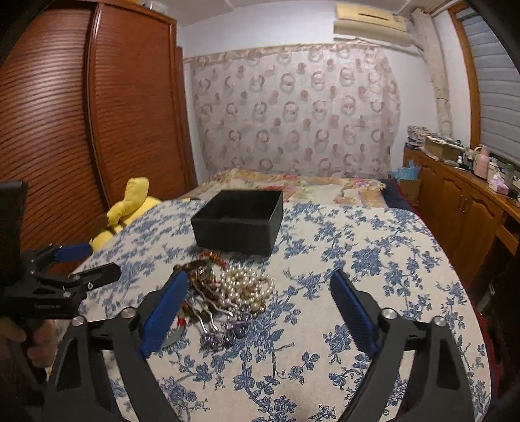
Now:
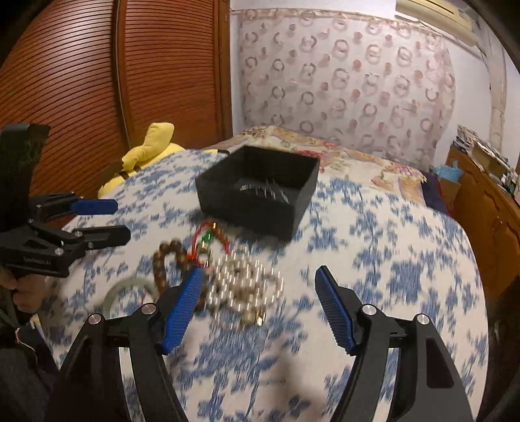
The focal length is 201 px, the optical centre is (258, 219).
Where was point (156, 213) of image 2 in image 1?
[158, 254]
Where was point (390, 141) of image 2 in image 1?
[346, 159]
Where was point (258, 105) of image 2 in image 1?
[217, 150]
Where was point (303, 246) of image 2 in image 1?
[281, 255]
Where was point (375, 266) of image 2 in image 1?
[339, 257]
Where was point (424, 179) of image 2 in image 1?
[383, 186]
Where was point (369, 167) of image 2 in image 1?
[329, 189]
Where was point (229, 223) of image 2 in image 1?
[221, 250]
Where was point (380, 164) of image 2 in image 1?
[339, 183]
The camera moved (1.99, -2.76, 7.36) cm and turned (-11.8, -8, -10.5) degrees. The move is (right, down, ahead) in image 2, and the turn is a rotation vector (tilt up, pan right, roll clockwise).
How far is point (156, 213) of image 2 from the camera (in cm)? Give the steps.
Match in image 1: (158, 254)
Lens distortion: too large to triangulate
Depth by eye ≈ 27.2 cm
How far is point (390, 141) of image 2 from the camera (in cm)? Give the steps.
Match in image 1: (346, 159)
Lens distortion: too large to triangulate
Depth by eye ≈ 157.5 cm
